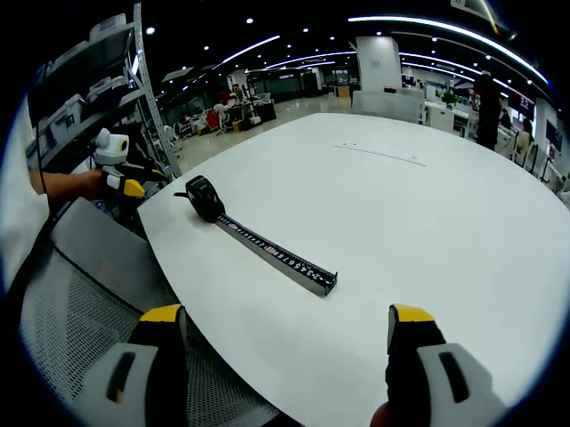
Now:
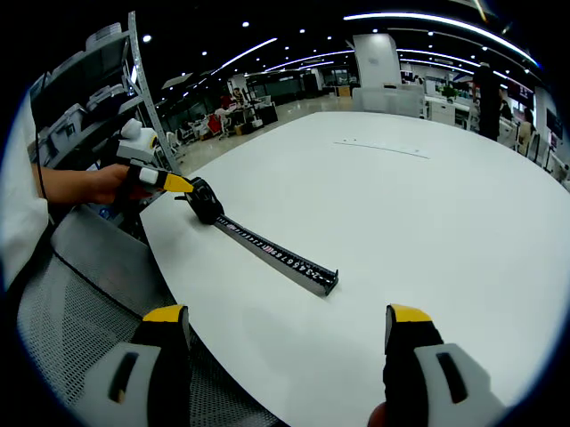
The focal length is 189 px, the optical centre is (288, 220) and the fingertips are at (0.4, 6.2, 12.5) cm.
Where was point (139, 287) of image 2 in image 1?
[140, 283]
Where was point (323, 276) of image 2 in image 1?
[323, 278]
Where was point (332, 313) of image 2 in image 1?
[331, 313]
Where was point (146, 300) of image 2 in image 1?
[147, 295]
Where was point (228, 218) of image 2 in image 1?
[229, 217]
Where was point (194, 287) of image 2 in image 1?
[196, 285]
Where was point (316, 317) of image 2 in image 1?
[315, 316]
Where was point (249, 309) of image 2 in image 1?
[251, 307]
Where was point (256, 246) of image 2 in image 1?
[259, 247]
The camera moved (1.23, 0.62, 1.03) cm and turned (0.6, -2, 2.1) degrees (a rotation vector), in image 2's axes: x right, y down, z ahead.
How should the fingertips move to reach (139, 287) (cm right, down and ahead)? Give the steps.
Match in image 1: (140, 283)
Lens distortion: too large to triangulate
Depth ≈ 21.0 cm
Right of the camera ≈ -23.1 cm
Down from the camera ≈ 10.5 cm
From the fingertips = (right, down, depth) - fingertips = (-23.1, 10.5, 21.0) - (0.4, 6.2, 12.5) = (-23.5, 4.3, 8.5) cm
Would the fingertips close on that exact spot? no
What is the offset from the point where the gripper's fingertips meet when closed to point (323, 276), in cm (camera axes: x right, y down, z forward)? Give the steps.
Match in image 1: (323, 278)
Lens distortion: small
Corrected for the turn = (323, 278) rotated by (-0.6, 2, -2.1) degrees = (332, 279)
Disparity in x = 332 - 323 = 9 px, too small to triangulate
Depth ≈ 20.1 cm
Right of the camera ≈ 3.9 cm
Down from the camera ≈ 6.3 cm
From the fingertips = (right, down, depth) - fingertips = (3.9, 6.3, 20.1) - (0.4, 6.2, 12.5) = (3.5, 0.1, 7.6) cm
Would the fingertips close on that exact spot? no
